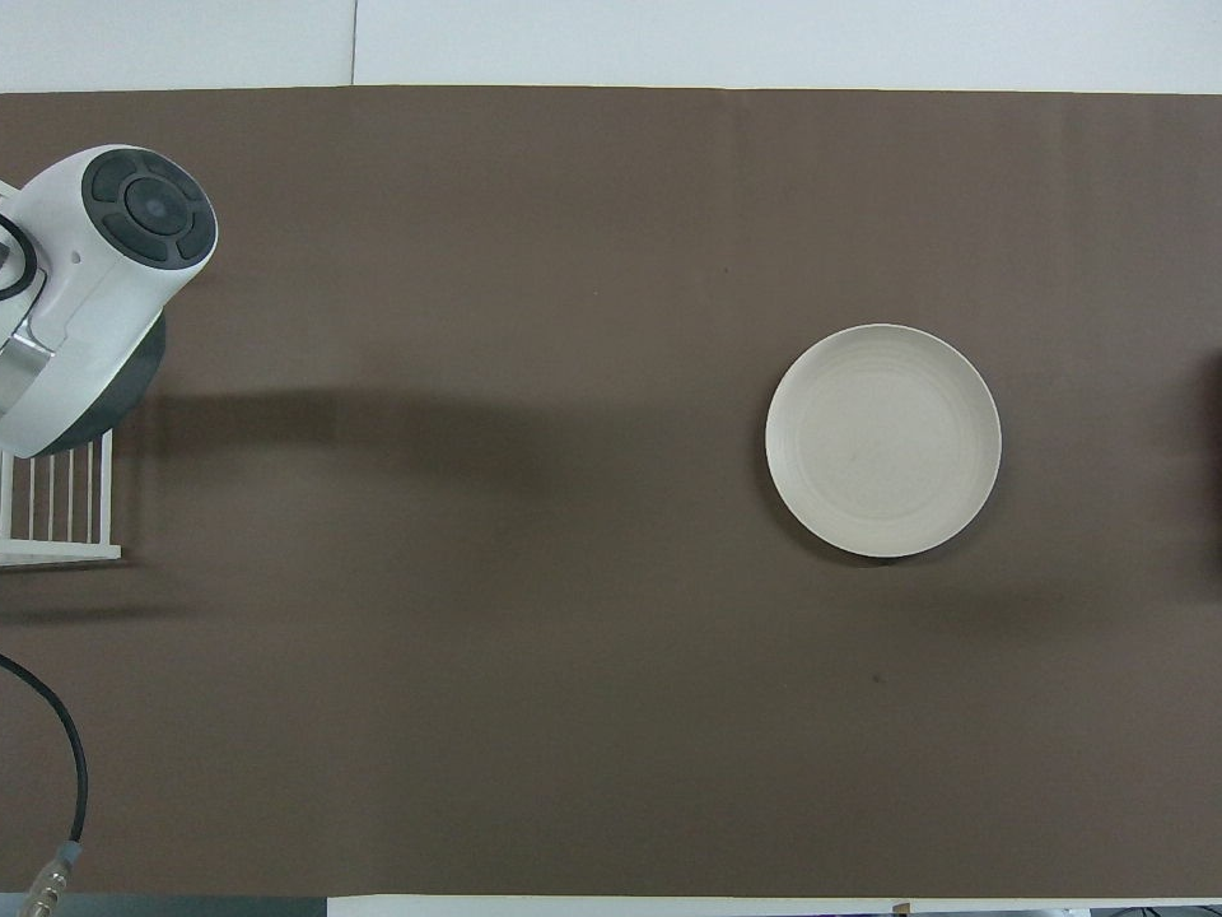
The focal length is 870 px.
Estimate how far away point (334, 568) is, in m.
0.841
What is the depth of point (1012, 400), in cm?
86.2
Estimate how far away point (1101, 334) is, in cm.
87.4
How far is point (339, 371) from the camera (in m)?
0.863
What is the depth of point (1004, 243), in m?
0.881
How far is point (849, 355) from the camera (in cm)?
85.8
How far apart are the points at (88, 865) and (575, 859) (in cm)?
45.2
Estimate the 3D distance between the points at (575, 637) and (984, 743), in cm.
40.3
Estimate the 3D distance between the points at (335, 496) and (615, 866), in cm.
44.2
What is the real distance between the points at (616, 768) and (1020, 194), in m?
0.694
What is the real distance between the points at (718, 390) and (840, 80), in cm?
34.8
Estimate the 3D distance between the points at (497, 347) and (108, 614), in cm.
45.2
